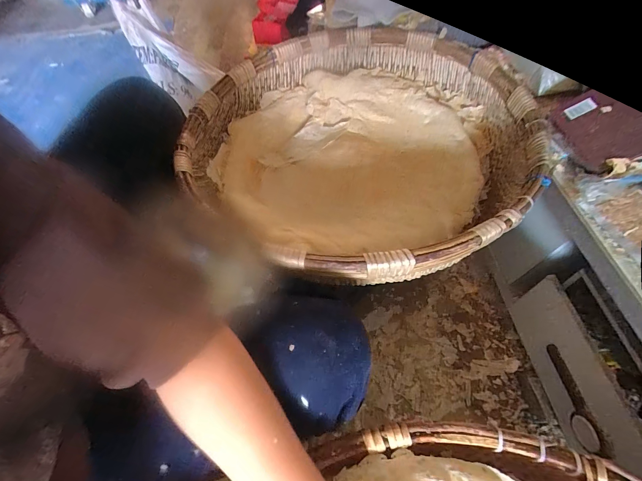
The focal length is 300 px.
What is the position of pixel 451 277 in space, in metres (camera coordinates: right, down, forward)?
(0.384, 0.109, 0.876)

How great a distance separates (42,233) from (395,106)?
2.597 feet

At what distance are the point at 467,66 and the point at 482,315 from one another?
0.632 metres

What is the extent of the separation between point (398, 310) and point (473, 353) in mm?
208

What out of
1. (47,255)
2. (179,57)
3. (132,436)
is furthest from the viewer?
(179,57)

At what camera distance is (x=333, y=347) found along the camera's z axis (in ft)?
1.011

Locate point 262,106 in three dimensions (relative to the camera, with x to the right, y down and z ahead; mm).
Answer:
(-167, -380, 845)

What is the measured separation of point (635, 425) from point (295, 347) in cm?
68.0

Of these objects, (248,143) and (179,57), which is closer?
(248,143)

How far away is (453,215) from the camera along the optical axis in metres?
0.570

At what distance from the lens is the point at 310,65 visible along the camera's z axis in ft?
2.833

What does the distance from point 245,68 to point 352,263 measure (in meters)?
0.660

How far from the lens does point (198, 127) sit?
2.184ft

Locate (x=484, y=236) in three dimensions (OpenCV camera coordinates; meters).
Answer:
(0.221, -0.005, 0.403)

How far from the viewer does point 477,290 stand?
0.829 metres

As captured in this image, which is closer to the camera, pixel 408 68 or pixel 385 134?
pixel 385 134

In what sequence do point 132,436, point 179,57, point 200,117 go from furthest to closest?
1. point 179,57
2. point 200,117
3. point 132,436

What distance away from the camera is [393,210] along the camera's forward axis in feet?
1.982

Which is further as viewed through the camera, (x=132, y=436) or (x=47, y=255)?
(x=132, y=436)

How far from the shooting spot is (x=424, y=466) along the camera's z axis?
0.313 metres

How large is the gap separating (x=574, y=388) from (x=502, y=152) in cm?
47.2

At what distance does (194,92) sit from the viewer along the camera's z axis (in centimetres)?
113.1

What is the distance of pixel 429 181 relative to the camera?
24.50 inches
